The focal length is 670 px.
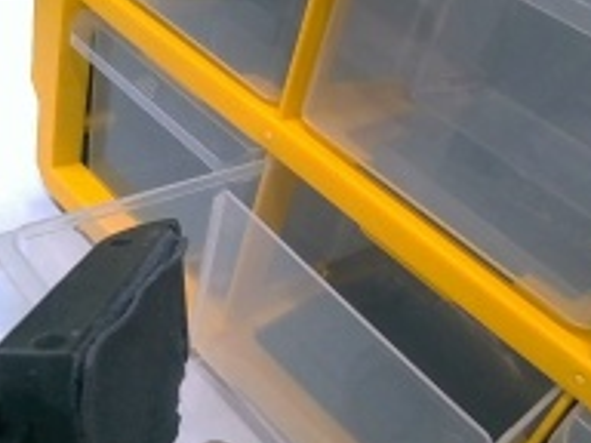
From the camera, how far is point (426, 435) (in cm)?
18.1

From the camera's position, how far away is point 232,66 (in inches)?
9.31

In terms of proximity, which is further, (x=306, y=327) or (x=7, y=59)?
(x=7, y=59)

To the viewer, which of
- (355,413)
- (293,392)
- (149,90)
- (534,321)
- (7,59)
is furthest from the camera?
(7,59)

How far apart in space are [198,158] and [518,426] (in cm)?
15.1

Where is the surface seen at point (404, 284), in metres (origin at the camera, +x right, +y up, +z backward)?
(0.035, -0.020, -0.207)

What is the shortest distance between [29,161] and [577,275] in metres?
0.302

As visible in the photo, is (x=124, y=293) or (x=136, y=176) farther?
(x=136, y=176)

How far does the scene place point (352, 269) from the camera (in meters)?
0.222

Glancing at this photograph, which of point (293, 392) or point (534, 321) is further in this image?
point (293, 392)

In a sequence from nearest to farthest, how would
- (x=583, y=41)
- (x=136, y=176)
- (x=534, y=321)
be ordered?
1. (x=583, y=41)
2. (x=534, y=321)
3. (x=136, y=176)

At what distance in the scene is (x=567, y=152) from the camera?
159mm

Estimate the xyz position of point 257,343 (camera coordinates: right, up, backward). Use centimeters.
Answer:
(-1.2, -4.1, -23.0)

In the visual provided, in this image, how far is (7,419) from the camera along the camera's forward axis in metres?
0.068

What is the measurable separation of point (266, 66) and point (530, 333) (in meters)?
0.120

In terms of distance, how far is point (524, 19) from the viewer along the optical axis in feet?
0.518

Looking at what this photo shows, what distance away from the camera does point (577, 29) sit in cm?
14.9

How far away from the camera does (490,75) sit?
6.64 inches

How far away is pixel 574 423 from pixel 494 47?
9.9 centimetres

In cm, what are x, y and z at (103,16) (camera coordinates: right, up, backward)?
(-7.6, 8.2, -27.6)

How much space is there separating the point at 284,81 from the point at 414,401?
10.9 centimetres

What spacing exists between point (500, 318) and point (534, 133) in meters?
0.051

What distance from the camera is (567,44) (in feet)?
0.498
